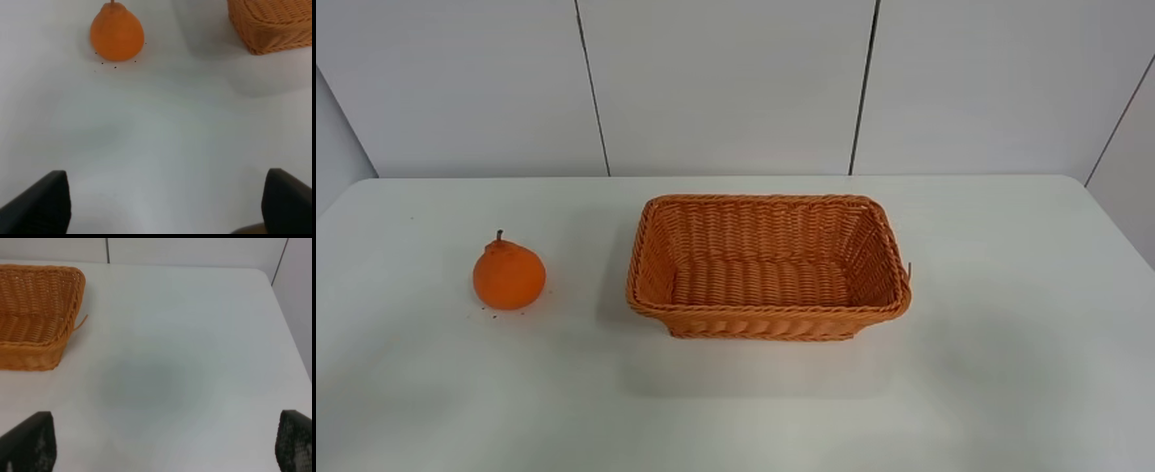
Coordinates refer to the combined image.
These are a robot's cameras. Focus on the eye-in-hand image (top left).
Determine the vertical component, in the gripper camera image, of the orange seen at column 117, row 32's offset from the gripper's pointing line. I need it in inches. Leave out the unit. Positive means down.
-0.9

How far should the end effector advance along its axis to be level with the orange seen at column 117, row 32? I need it in inches. Leave out the unit.
13.4

how far left or right do the fingers have to go to be in line with the orange seen at column 117, row 32
I need it in inches. Leave out the unit. Positive means left.
+2.4

